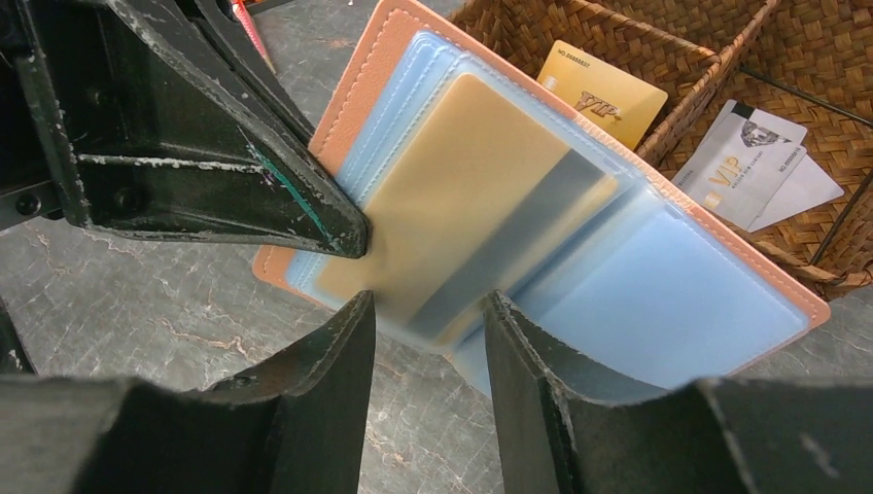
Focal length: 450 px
[request] If you had to point to where the white VIP card located at (x=740, y=165) is, would you point left or right of centre?
[reply] right
[request] Trimming one side off the image so that the white VIP card located at (x=740, y=165) is cut out, which side goes, the right or left?
[reply] right
